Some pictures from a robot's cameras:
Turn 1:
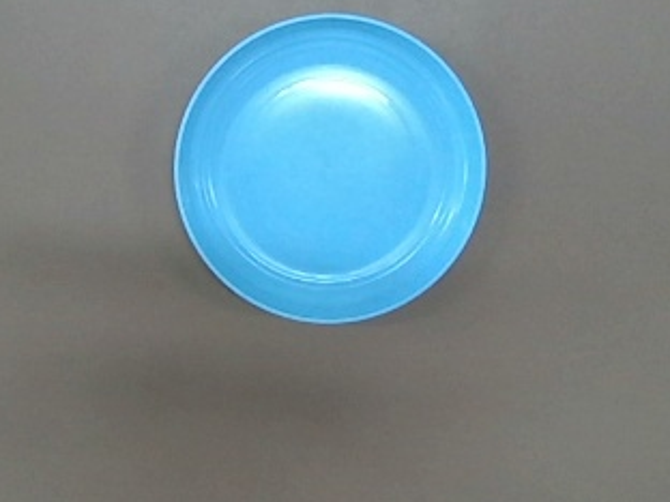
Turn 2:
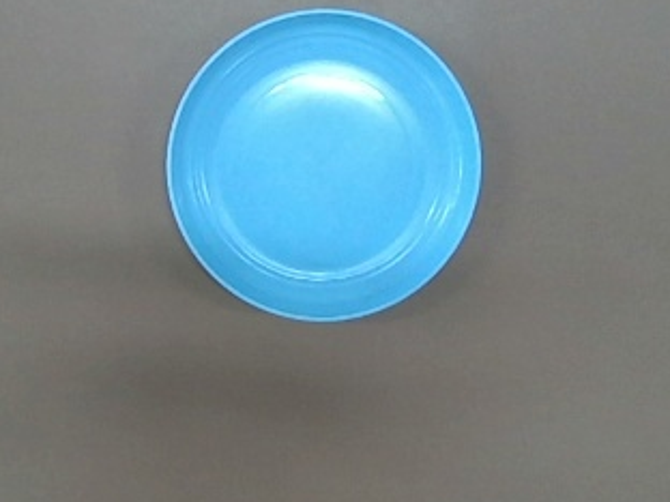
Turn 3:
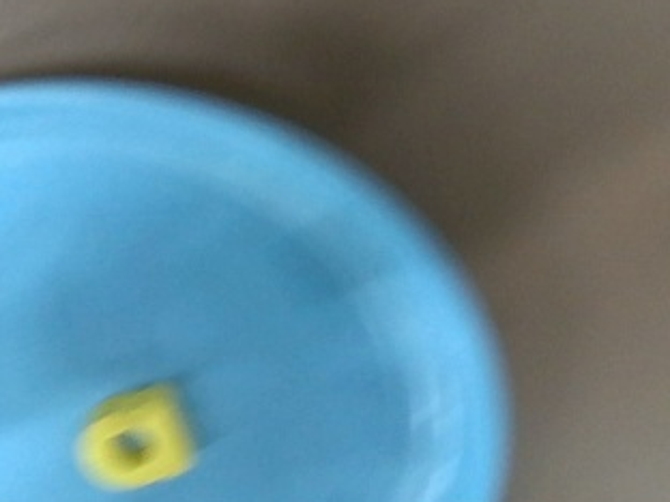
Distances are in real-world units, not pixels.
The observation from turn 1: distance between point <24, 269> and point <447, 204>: 11 inches.
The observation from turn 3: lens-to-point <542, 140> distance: 8 inches.
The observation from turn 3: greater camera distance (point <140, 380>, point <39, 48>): Point <140, 380>.
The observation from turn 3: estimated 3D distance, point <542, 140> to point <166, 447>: 5 inches.
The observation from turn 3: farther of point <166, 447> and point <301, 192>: Point <166, 447>.
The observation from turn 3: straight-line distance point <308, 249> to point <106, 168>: 2 inches.
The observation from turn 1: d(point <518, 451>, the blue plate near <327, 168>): 10 inches.
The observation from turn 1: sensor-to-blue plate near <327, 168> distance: 21 inches.
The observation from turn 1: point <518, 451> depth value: 24 inches.
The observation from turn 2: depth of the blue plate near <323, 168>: 21 inches.
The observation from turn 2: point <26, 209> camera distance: 21 inches.
